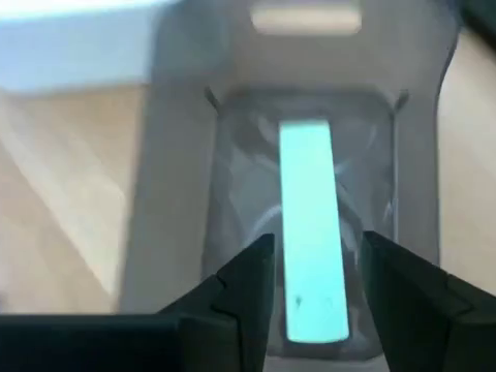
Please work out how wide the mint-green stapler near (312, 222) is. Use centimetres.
Maybe 2.8 cm.

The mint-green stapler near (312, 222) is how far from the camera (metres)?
It's 0.165 m away.

